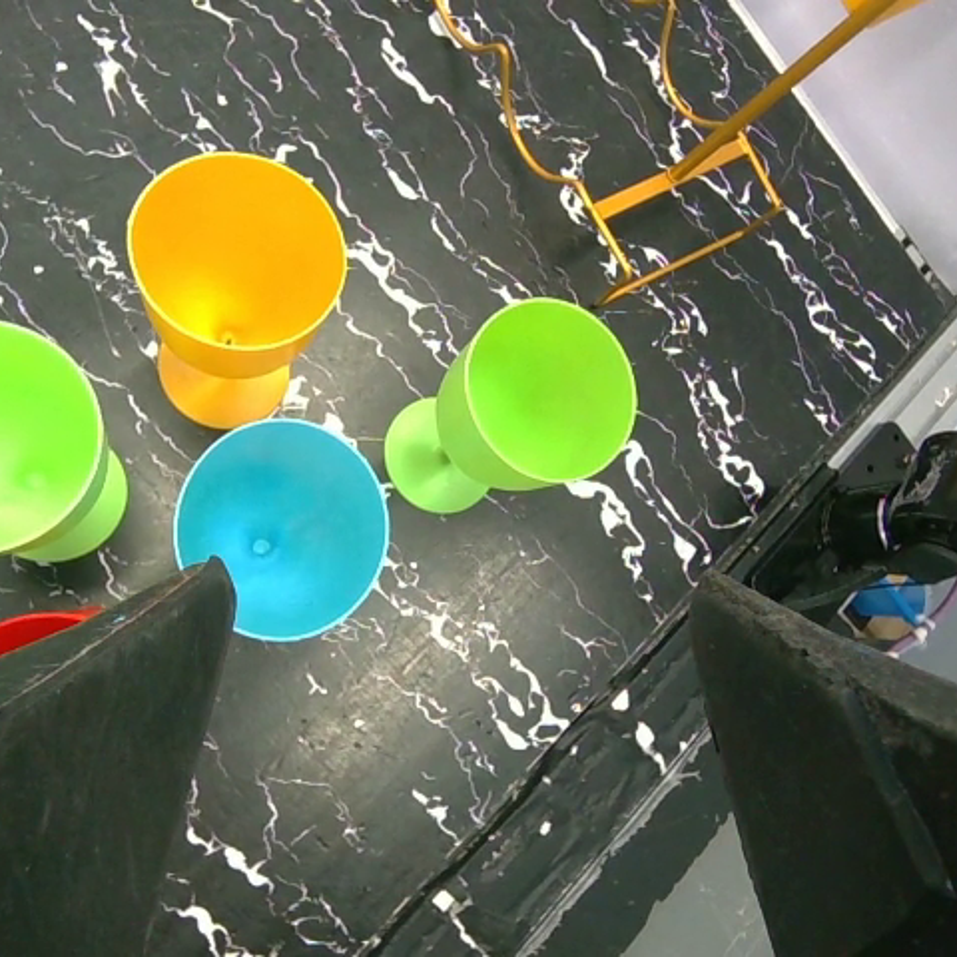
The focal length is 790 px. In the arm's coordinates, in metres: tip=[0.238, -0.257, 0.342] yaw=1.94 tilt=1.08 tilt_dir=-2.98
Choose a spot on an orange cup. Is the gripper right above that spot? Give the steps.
Orange cup: at (238, 254)
Going straight down, the gripper lands at: (292, 600)
Offset right in the image ≈ -0.032 m
Offset up in the image ≈ 0.157 m
Image right, in the arm's axes = (cos(yaw), sin(yaw)) = (cos(1.94), sin(1.94)) = (-0.361, 0.933)
Image up, in the arm's axes = (-sin(yaw), cos(yaw)) = (-0.933, -0.361)
Move = offset right * image right + offset up * image up = -0.032 * (-0.361, 0.933) + 0.157 * (-0.933, -0.361) = (-0.135, -0.087) m
New position = tip + move = (0.238, -0.257) + (-0.135, -0.087) = (0.103, -0.344) m
Length of the move = sqrt((-0.135)^2 + (-0.087)^2) = 0.161 m
Lined up (within 0.02 m)? 0.161 >= 0.02, so no
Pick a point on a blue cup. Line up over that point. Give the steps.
Blue cup: at (278, 499)
Going straight down, the gripper lands at: (292, 600)
Offset right in the image ≈ -0.005 m
Offset up in the image ≈ 0.049 m
Image right, in the arm's axes = (cos(yaw), sin(yaw)) = (cos(1.94), sin(1.94)) = (-0.361, 0.933)
Image up, in the arm's axes = (-sin(yaw), cos(yaw)) = (-0.933, -0.361)
Move = offset right * image right + offset up * image up = -0.005 * (-0.361, 0.933) + 0.049 * (-0.933, -0.361) = (-0.044, -0.022) m
New position = tip + move = (0.238, -0.257) + (-0.044, -0.022) = (0.194, -0.279) m
Length of the move = sqrt((-0.044)^2 + (-0.022)^2) = 0.049 m
Lined up before moving (within 0.02 m)? 0.049 >= 0.02, so no
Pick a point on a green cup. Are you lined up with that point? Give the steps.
Green cup: at (531, 409)
Going straight down, the gripper lands at: (292, 600)
Offset right in the image ≈ 0.120 m
Offset up in the image ≈ 0.100 m
Image right, in the arm's axes = (cos(yaw), sin(yaw)) = (cos(1.94), sin(1.94)) = (-0.361, 0.933)
Image up, in the arm's axes = (-sin(yaw), cos(yaw)) = (-0.933, -0.361)
Move = offset right * image right + offset up * image up = 0.120 * (-0.361, 0.933) + 0.100 * (-0.933, -0.361) = (-0.137, 0.076) m
New position = tip + move = (0.238, -0.257) + (-0.137, 0.076) = (0.101, -0.181) m
Length of the move = sqrt((-0.137)^2 + 0.076^2) = 0.157 m
Lined up (within 0.02 m)? 0.157 >= 0.02, so no
